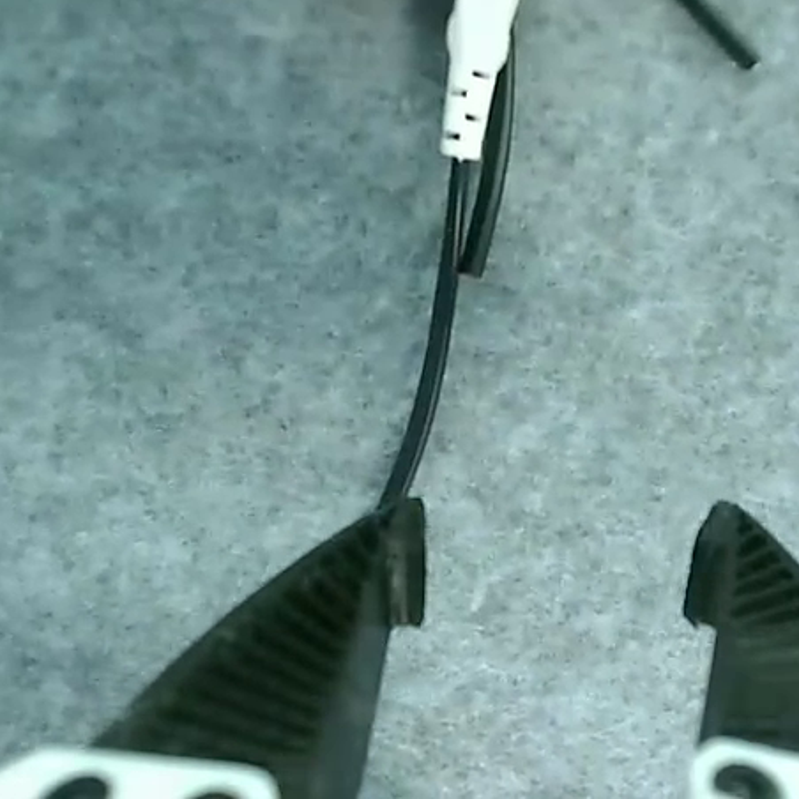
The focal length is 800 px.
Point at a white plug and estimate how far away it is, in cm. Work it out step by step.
Location: (487, 22)
Opposite edges: (446, 39), (506, 57)
Apparent size = sqrt((506 - 446)^2 + (57 - 39)^2) = 63 px
Real size: about 1.0 cm
Depth = focal length * real size / apparent size = 800 * 1.0 / 63 = 12.7 cm
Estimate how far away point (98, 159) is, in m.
0.155
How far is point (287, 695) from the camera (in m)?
0.086
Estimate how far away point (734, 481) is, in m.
0.171
